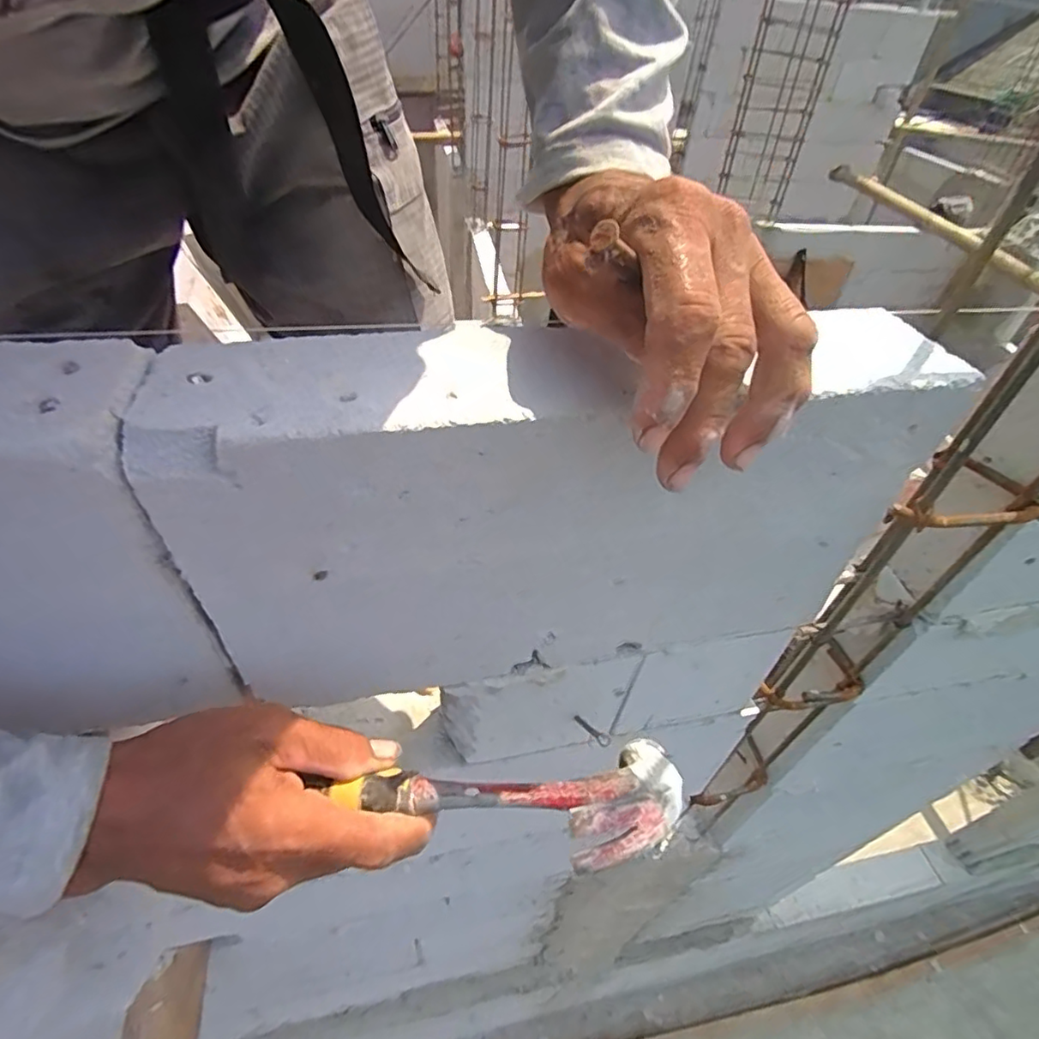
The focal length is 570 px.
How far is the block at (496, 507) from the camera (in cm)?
31.4
